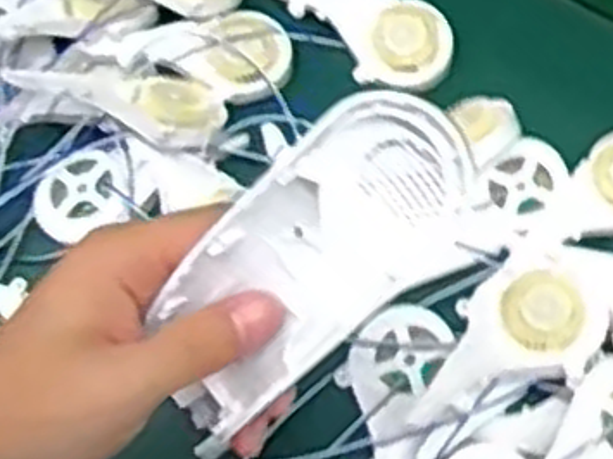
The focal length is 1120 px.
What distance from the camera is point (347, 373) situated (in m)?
0.47

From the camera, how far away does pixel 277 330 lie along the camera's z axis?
37.6 centimetres

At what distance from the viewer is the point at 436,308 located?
0.48 meters

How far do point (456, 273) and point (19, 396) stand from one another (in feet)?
0.64

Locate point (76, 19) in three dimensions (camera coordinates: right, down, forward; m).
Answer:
(-0.108, -0.100, 0.543)

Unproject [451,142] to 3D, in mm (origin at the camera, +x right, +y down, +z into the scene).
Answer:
(41, -25, 315)

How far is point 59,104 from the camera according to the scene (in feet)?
1.74

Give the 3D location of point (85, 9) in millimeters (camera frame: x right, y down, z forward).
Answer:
(-105, -106, 549)

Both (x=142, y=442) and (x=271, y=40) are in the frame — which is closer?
(x=142, y=442)

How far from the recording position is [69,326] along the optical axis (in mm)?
366

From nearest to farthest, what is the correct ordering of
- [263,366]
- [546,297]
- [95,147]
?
[263,366] → [546,297] → [95,147]

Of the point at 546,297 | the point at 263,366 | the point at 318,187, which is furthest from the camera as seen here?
the point at 546,297

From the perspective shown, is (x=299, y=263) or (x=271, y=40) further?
(x=271, y=40)

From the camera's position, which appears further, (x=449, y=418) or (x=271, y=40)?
(x=271, y=40)

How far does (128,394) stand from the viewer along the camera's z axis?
360mm

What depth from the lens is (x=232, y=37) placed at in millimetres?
531

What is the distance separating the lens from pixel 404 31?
524 millimetres

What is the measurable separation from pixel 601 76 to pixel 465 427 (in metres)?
0.18

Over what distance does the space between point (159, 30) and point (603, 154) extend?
0.22 m

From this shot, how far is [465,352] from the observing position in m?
0.43

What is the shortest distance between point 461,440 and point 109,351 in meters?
0.15

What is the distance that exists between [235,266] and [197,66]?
181 millimetres

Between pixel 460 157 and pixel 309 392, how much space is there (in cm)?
18.9
